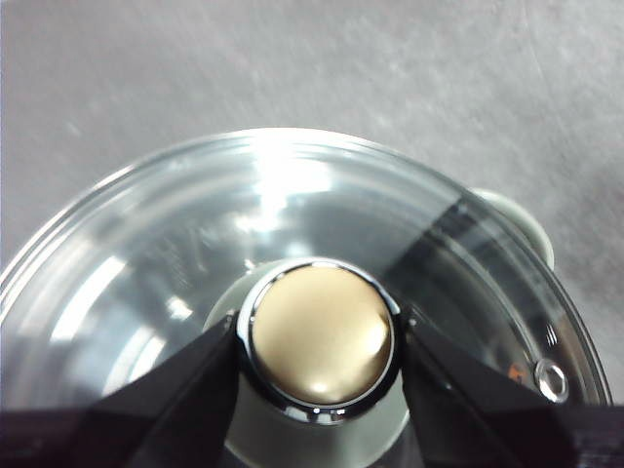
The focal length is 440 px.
is the point at column 81, row 29 closer than 1000 millimeters to the camera
[a] No
[b] Yes

b

Could you estimate how far the point at column 221, row 37 is from the camera?
[a] 488 millimeters
[b] 1975 millimeters
[c] 982 millimeters

a

Farther one, the point at column 57, row 56 or the point at column 340, row 176?
[a] the point at column 340, row 176
[b] the point at column 57, row 56

b

Is the point at column 370, row 366 nearer than 200 millimeters to the camera or not?
[a] Yes
[b] No

a

Say how far the point at column 370, row 366 is from the point at column 81, row 29.
[a] 360 millimeters
[b] 517 millimeters
[c] 741 millimeters
[d] 1062 millimeters

b

Which one is more in the foreground, the point at column 518, row 391 or the point at column 504, row 239?
[a] the point at column 518, row 391
[b] the point at column 504, row 239

a

